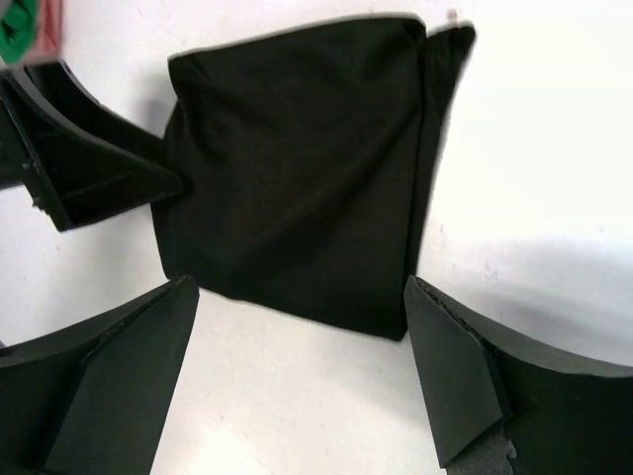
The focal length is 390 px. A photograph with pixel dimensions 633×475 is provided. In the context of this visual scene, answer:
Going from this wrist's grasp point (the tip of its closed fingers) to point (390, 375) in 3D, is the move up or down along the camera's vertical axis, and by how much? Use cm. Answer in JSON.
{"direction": "down", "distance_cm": 7.4}

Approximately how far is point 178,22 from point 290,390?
34.7 cm

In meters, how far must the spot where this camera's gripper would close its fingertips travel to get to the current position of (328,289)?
0.127

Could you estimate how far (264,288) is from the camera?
30.0cm

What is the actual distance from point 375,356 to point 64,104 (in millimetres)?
319

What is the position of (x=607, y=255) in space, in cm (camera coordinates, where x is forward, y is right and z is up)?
(19.6, 14.9, -0.6)

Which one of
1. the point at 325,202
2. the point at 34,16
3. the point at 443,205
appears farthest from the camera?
the point at 34,16

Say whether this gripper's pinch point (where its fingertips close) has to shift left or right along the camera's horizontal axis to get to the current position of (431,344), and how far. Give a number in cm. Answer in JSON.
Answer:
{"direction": "right", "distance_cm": 4.1}

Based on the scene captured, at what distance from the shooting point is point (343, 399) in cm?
28.6

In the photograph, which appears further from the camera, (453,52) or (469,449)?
(453,52)

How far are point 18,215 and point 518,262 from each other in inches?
26.42

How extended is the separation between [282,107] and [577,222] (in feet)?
0.668

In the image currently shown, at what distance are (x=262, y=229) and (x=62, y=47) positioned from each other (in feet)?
1.330

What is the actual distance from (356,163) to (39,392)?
8.82 inches

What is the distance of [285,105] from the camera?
28.4 centimetres

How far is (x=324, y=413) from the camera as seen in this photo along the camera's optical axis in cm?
29.6

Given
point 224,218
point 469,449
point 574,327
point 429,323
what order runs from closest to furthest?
point 469,449 → point 429,323 → point 574,327 → point 224,218

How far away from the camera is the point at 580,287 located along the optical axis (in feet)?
0.668

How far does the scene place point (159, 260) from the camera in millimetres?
394

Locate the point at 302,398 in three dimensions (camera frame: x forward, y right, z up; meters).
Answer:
(0.307, -0.012, -0.123)

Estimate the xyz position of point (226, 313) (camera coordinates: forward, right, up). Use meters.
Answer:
(0.346, -0.080, -0.062)

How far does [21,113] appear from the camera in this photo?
0.742 feet

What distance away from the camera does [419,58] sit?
0.236 metres

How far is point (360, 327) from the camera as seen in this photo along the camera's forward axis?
26.6 cm

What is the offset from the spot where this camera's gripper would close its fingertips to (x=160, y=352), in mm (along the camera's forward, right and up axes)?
(-34, -41, -16)

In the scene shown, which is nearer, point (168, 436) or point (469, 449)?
point (469, 449)
